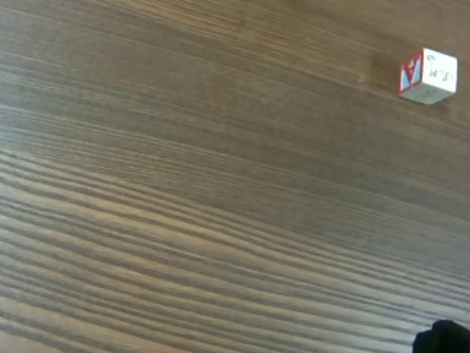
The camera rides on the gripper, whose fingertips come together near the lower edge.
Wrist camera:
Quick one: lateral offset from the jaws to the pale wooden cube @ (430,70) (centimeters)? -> Right 17.0 centimetres.
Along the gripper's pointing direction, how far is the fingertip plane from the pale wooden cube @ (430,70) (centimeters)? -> 27.8 centimetres.
